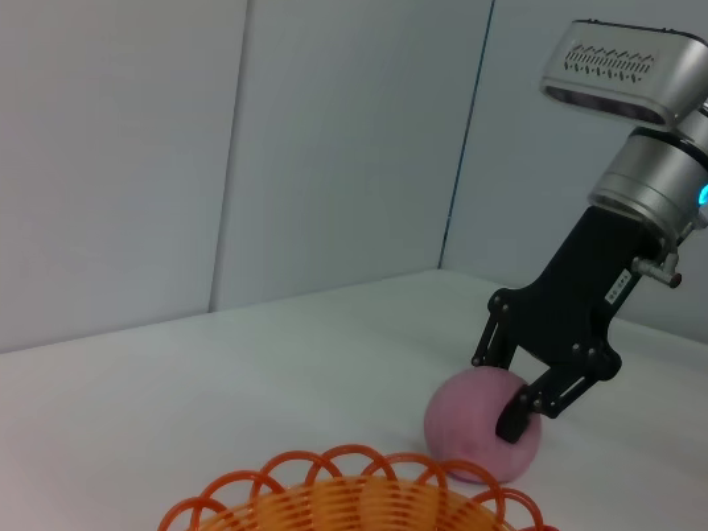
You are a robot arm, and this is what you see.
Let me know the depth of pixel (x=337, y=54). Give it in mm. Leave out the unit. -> 666
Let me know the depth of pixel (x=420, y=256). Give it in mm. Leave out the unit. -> 882
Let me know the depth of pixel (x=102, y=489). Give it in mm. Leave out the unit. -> 372
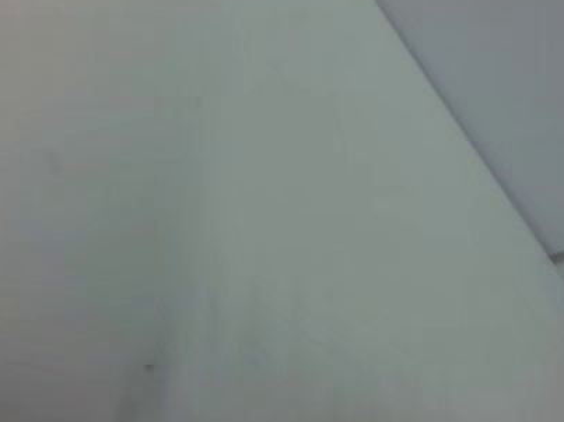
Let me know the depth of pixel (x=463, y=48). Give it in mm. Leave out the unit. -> 420
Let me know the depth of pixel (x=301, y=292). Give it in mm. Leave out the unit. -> 251
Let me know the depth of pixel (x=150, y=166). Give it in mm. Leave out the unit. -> 205
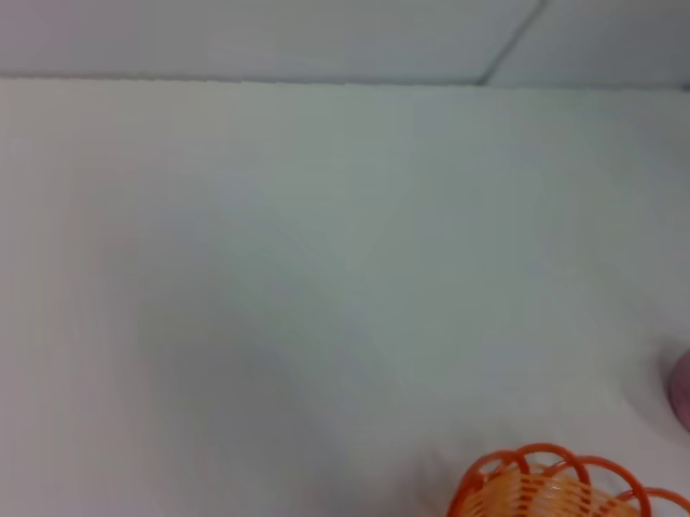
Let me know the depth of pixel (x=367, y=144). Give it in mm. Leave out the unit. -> 406
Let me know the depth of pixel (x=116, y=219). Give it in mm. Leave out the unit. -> 289
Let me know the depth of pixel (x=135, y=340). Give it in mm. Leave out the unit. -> 256
